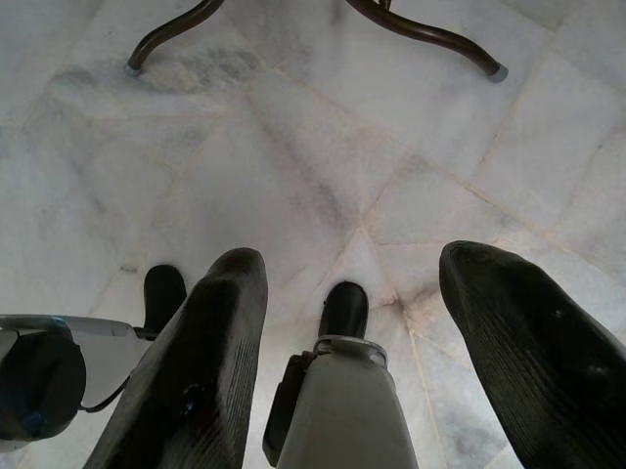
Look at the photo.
Question: Compute the depth of point <460, 314> in camera coordinates. In mm, please.
Answer: 93 mm

Question: Estimate how far from the lens point <21, 43> is. In mm, please.
Answer: 756 mm

Question: Along the viewing direction, how far away is point <521, 213>? In mm, please.
Answer: 632 mm

Question: How far is point <15, 151> from where the picture was taken? In mm, please.
Answer: 731 mm

Question: In terms of distance to the camera, which is greater: point <136, 378> or point <376, 180>?
Answer: Point <376, 180>

Question: I'd like the distance from the camera to point <355, 108>. In mm, please.
Answer: 669 mm

